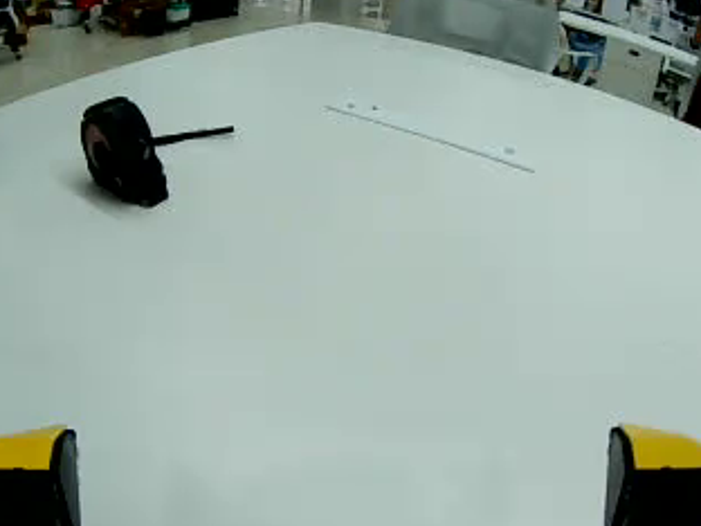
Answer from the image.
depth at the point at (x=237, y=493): 8.4 in
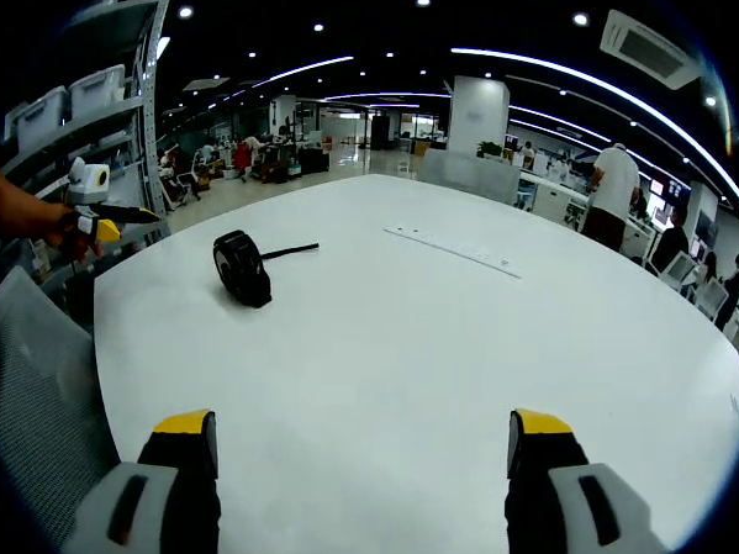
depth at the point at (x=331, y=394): 8.7 in
